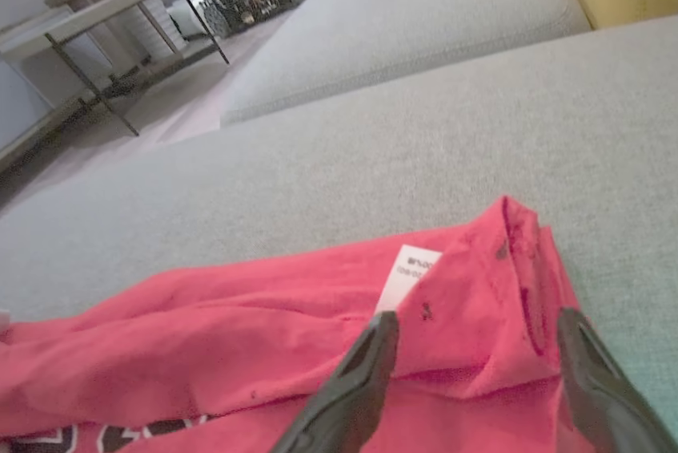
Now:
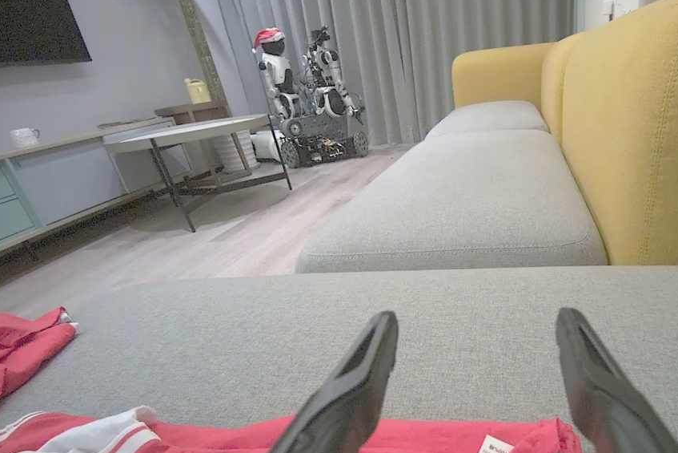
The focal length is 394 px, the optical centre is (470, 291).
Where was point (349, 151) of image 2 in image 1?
[283, 2]
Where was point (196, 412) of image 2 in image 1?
[77, 304]
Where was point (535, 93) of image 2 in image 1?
out of view
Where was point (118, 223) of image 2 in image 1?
[59, 146]
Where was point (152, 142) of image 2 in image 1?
[48, 37]
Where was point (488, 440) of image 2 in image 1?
[405, 251]
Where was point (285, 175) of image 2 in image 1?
[216, 47]
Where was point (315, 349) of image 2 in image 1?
[211, 202]
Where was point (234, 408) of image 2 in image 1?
[116, 290]
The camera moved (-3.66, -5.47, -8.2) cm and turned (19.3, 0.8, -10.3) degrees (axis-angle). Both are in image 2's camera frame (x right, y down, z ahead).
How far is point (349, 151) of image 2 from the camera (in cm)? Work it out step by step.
Same point in image 1: (283, 2)
Lens distortion: too large to triangulate
Depth by eye: about 329.6 cm
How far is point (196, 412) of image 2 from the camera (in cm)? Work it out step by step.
Same point in image 1: (77, 304)
Lens distortion: too large to triangulate
Depth by eye: about 30.7 cm
